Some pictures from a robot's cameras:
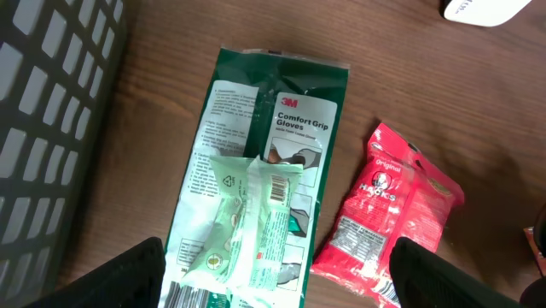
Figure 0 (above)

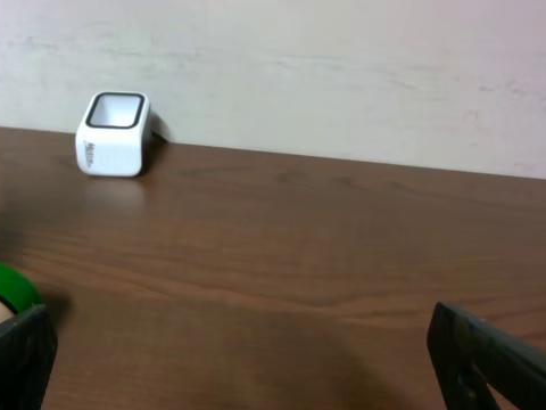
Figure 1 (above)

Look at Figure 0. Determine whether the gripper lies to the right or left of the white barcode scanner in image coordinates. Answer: left
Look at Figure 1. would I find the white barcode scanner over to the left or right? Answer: left
